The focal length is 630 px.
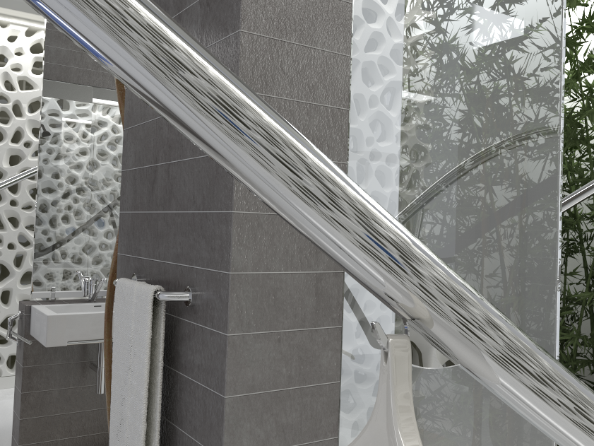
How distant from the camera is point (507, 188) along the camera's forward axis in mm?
1870

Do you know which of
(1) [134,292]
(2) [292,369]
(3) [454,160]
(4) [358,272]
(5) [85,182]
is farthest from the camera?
(5) [85,182]

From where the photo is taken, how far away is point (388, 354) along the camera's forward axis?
0.50 metres

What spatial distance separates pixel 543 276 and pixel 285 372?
98 centimetres

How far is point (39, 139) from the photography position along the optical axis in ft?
11.3

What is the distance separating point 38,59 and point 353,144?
4.85 m

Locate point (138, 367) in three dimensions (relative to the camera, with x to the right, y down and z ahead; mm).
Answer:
(-394, 357, 1581)

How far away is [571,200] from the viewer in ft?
9.46

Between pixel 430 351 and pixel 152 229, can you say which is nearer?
pixel 430 351

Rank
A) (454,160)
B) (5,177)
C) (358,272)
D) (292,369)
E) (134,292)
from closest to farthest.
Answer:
(358,272) → (292,369) → (134,292) → (454,160) → (5,177)

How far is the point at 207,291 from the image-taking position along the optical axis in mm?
1462

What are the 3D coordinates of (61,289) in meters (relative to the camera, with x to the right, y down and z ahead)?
(-1.29, 0.36, 3.51)

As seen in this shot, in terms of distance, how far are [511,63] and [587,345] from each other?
303 centimetres

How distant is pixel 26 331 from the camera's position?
3.30 metres

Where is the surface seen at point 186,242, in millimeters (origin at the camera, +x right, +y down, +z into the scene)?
(-274, 49, 1574)

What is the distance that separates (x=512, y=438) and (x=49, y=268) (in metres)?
2.58

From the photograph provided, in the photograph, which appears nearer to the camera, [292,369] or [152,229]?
[292,369]

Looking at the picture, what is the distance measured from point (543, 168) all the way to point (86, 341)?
2.25 meters

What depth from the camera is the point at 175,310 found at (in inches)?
63.6

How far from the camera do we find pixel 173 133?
5.51 ft

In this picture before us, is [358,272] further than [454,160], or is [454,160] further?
[454,160]

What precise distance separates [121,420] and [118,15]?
1.45 meters

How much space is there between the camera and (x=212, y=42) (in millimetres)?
1492
